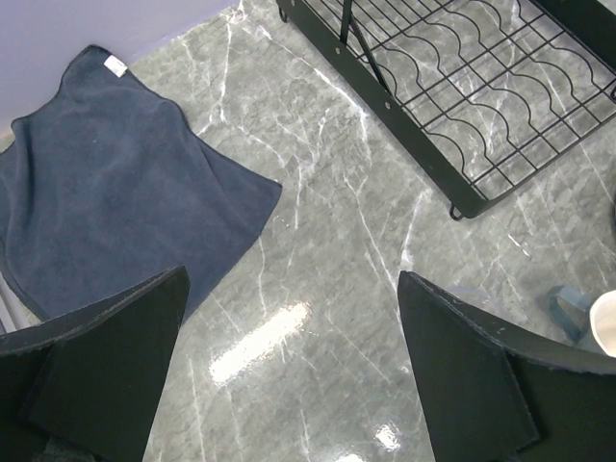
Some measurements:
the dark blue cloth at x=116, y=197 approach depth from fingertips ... 24 centimeters
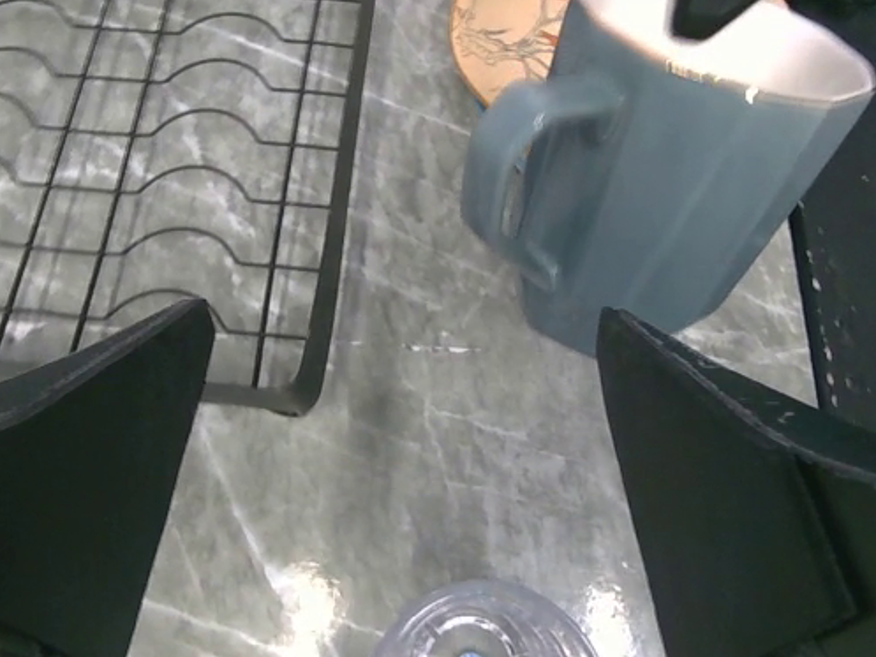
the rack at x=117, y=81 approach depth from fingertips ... 26 centimeters
